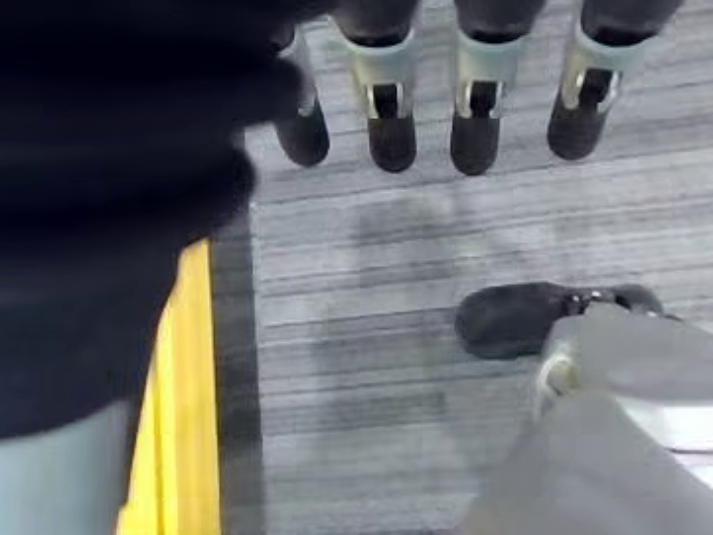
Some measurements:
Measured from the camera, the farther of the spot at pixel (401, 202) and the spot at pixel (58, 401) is the spot at pixel (401, 202).
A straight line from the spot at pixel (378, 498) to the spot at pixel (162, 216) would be 613 millimetres long.
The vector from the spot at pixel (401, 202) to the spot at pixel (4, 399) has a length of 556 millimetres.
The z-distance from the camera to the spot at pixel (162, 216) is 66 millimetres.
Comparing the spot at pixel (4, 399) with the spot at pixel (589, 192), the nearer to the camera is the spot at pixel (4, 399).
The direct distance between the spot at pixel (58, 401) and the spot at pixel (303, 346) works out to 569 millimetres.
